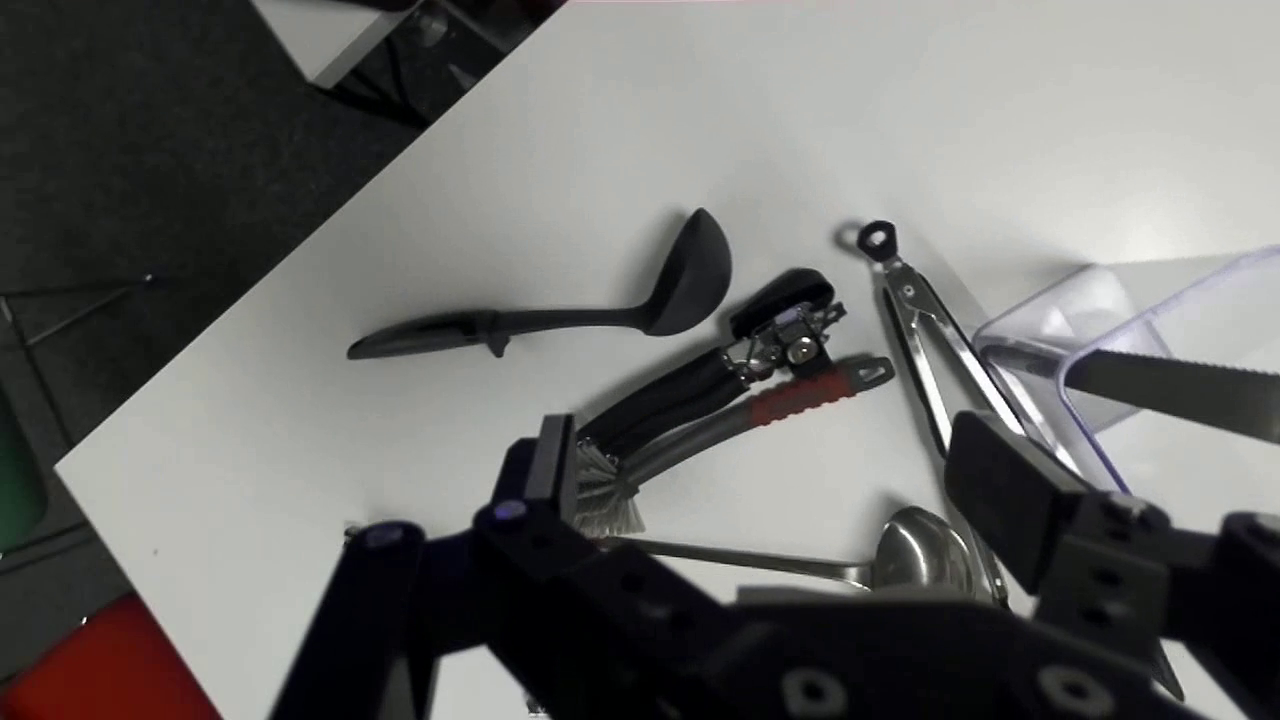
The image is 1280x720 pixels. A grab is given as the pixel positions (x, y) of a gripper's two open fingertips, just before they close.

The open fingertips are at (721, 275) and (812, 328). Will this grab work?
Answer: No

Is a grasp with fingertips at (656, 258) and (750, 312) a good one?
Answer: Yes

